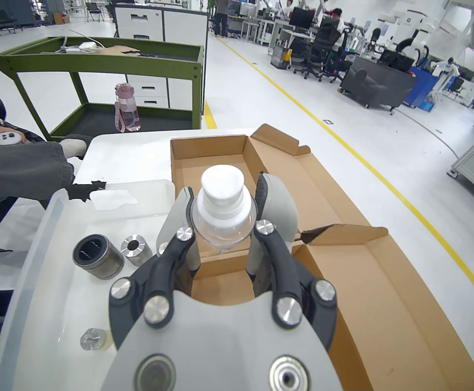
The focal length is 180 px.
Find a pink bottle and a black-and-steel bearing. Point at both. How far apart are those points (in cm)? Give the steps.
Pink bottle: pixel (124, 109), depth ≈ 83.1 cm
Black-and-steel bearing: pixel (97, 257), depth ≈ 25.1 cm
Gap in the image plane ≈ 57.3 cm
Depth gap = 83.1 - 25.1 = 58.0 cm
Distance = sqrt(gap in the image plane^2 + depth gap^2) = sqrt(57.3^2 + 58.0^2) = 81.5 cm
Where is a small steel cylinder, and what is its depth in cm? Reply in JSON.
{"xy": [135, 249], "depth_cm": 28.3}
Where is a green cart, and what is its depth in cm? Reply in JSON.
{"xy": [104, 63], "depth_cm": 53.9}
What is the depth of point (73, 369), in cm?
21.1
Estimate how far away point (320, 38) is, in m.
3.353
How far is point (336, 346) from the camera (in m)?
0.234
